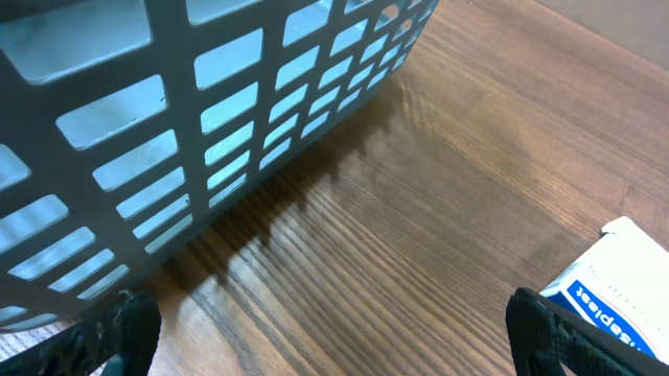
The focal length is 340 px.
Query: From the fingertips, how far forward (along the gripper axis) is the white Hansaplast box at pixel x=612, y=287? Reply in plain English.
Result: Projected onto the approach axis, the distance from the fingertips to the white Hansaplast box at pixel x=612, y=287 comes to 11.1 cm.
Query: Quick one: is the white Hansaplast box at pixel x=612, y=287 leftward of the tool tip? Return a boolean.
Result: False
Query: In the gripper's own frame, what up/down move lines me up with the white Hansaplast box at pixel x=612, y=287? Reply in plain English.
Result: For the arm to point straight at the white Hansaplast box at pixel x=612, y=287, its up/down shift in the gripper frame is 9.4 cm down.
